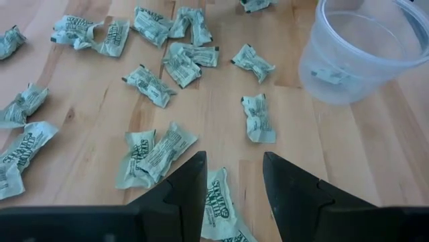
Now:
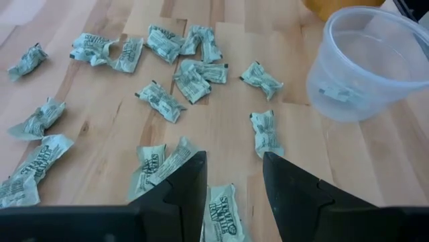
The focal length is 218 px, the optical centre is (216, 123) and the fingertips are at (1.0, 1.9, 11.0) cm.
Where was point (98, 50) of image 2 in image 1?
[81, 32]
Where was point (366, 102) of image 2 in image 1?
[358, 83]
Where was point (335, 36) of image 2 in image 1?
[328, 15]
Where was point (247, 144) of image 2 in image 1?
[238, 128]
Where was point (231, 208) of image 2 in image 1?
[223, 192]
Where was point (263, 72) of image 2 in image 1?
[254, 55]
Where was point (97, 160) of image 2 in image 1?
[84, 147]
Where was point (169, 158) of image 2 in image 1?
[159, 143]
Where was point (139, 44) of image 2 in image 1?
[126, 27]
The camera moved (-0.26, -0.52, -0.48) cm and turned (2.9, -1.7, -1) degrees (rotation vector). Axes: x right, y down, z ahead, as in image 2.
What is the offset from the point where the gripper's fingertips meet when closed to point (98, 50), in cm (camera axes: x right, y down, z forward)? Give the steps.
Match in image 1: (81, 32)
Lens distortion: small
Corrected for the turn = (81, 32) rotated by (-2.9, 1.7, 1) degrees = (94, 44)
Disparity in y = 44 - 50 = -6 px, too small to triangulate
Depth: about 27.5 cm
Right of the camera: about -15.1 cm
Down from the camera: about -9.3 cm
Offset = (right, down, depth) - fingertips = (-15.1, -9.3, 27.5) - (1.0, 1.9, 11.0) = (-16.1, -11.2, 16.5) cm
If I closed now, would that point be between the fingertips? no
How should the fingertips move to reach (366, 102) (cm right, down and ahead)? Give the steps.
Match in image 1: (358, 83)
Lens distortion: small
Corrected for the turn = (358, 83) rotated by (-2.9, 1.7, 1) degrees = (367, 96)
Disparity in y = 96 - 102 = -6 px, too small to triangulate
Depth: about 19.9 cm
Right of the camera: about 13.9 cm
Down from the camera: about -1.9 cm
Offset = (right, down, depth) - fingertips = (13.9, -1.9, 19.9) - (1.0, 1.9, 11.0) = (12.9, -3.8, 8.9) cm
If I closed now, would that point be between the fingertips? no
